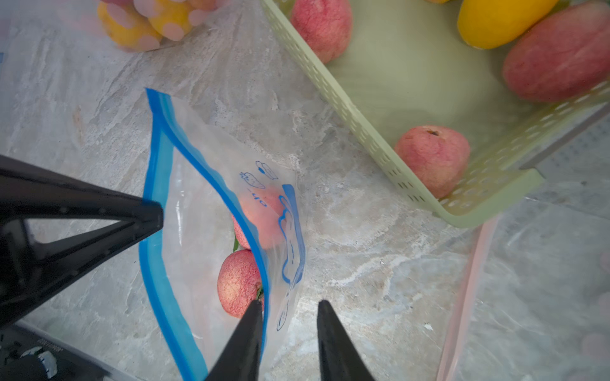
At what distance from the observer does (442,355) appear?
0.227 meters

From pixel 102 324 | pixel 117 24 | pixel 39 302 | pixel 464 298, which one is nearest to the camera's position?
pixel 39 302

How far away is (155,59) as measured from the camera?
0.309 metres

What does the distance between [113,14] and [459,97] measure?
0.397m

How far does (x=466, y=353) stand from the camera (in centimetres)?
22.3

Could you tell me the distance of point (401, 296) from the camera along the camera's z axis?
23.8 cm

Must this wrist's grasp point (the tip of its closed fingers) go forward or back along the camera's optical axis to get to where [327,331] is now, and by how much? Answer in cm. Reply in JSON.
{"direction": "back", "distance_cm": 2.1}

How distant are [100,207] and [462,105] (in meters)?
0.332

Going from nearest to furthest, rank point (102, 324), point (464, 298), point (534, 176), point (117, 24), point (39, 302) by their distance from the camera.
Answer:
point (39, 302) → point (534, 176) → point (464, 298) → point (117, 24) → point (102, 324)

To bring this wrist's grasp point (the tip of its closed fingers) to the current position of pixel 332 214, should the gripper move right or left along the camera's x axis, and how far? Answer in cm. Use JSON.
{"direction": "right", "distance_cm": 4.8}

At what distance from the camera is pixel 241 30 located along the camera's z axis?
0.289 m

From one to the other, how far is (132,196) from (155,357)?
27.1cm

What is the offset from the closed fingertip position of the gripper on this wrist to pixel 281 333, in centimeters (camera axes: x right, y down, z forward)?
(-1.3, 10.5, 15.5)

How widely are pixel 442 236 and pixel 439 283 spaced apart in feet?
0.156

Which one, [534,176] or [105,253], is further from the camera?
[534,176]

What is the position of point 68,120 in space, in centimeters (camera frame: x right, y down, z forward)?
(-34.6, -10.1, 33.2)

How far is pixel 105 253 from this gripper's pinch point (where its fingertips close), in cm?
11.2

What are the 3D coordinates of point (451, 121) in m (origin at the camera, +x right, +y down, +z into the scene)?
(0.180, -0.073, 0.240)

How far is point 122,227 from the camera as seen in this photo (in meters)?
0.132

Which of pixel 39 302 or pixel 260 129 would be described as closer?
pixel 39 302

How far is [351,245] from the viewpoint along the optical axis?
0.823 ft

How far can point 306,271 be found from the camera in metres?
0.257

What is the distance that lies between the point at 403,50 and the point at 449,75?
5.8cm

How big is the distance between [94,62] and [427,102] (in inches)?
18.68

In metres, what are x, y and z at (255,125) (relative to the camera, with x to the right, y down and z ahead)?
(-0.046, -0.079, 0.279)

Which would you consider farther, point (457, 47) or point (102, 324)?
point (102, 324)

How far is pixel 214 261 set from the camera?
10.93 inches
